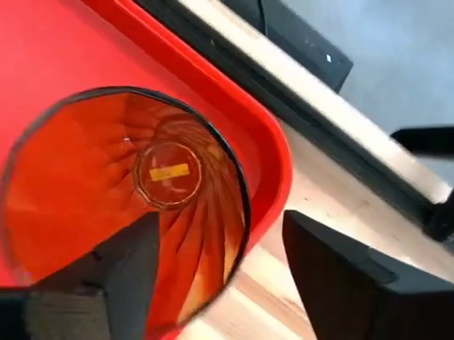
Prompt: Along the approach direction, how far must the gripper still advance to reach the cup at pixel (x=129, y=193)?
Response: Roughly 14.6 centimetres.

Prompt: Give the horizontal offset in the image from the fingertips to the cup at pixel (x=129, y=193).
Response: Left: 6.9 centimetres.

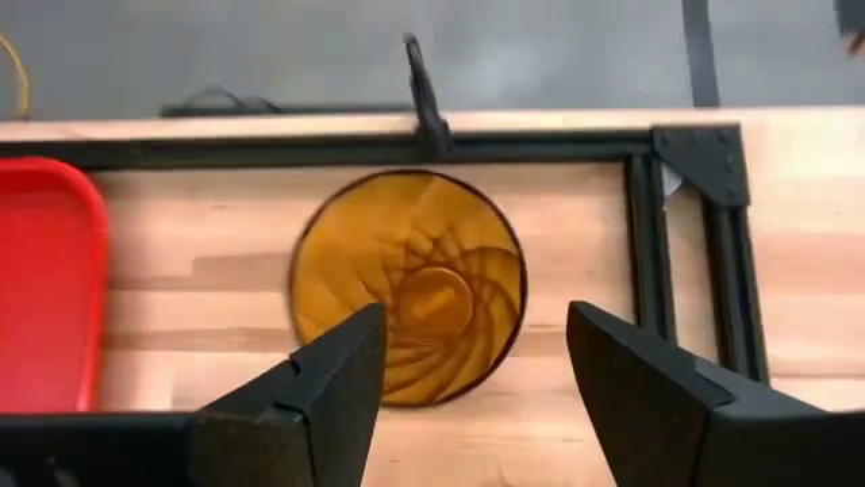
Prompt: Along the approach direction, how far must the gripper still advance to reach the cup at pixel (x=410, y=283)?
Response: Roughly 19.1 centimetres.

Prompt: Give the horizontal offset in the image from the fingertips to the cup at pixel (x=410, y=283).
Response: Left: 3.3 centimetres.

